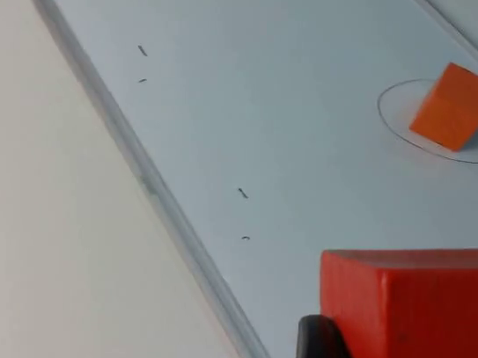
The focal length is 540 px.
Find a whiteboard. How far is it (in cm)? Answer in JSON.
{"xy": [240, 88], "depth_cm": 52.2}
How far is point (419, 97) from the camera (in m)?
0.54
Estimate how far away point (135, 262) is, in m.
0.42
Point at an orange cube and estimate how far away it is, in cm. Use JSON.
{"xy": [453, 110], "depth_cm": 47.8}
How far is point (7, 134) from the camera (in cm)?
47.1
